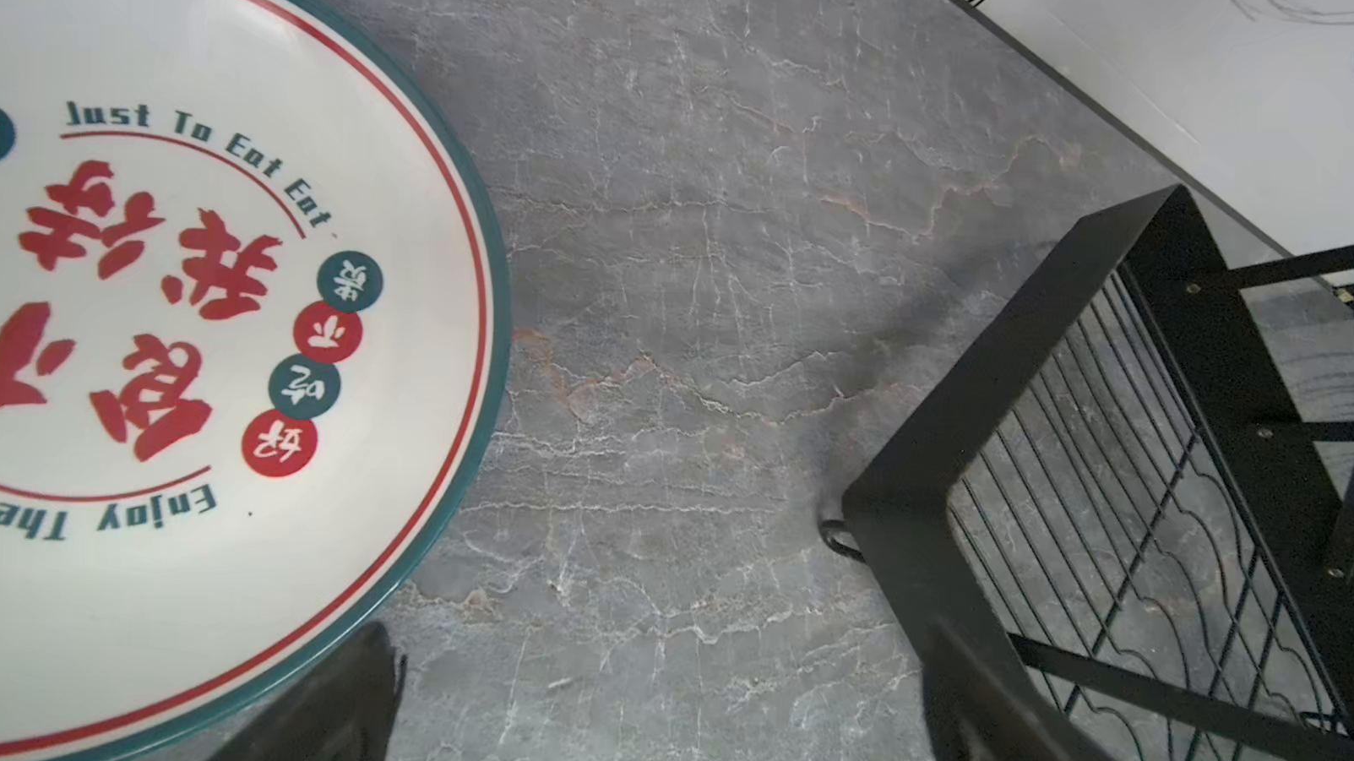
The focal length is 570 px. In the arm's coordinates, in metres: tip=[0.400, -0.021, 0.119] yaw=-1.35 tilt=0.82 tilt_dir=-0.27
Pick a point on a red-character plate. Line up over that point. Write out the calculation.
Red-character plate: pixel (122, 336)
Where the gripper would land: (513, 551)
Gap right in the image ≈ -0.112 m
Gap up in the image ≈ 0.060 m
Image right, in the arm's axes = (cos(yaw), sin(yaw)) = (cos(-1.35), sin(-1.35)) = (0.219, -0.976)
Image up, in the arm's axes = (-sin(yaw), cos(yaw)) = (0.976, 0.219)
Move = gap right * image right + gap up * image up = -0.112 * (0.219, -0.976) + 0.060 * (0.976, 0.219) = (0.034, 0.122) m
Target = tip + move = (0.400, -0.021) + (0.034, 0.122) = (0.434, 0.101) m
Length of the move = sqrt(0.034^2 + 0.122^2) = 0.127 m
Already lined up (within 0.02 m)? 0.127 >= 0.02, so no
